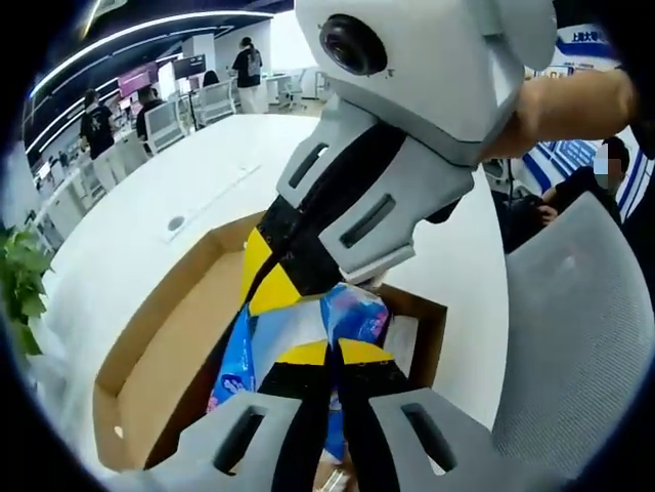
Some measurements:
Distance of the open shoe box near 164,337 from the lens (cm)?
18.2

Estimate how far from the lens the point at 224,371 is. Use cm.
9.7

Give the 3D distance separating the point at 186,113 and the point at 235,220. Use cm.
415.0

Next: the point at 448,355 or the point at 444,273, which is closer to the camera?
point at 448,355

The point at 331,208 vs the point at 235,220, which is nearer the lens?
point at 331,208

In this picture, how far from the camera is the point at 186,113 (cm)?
262.3

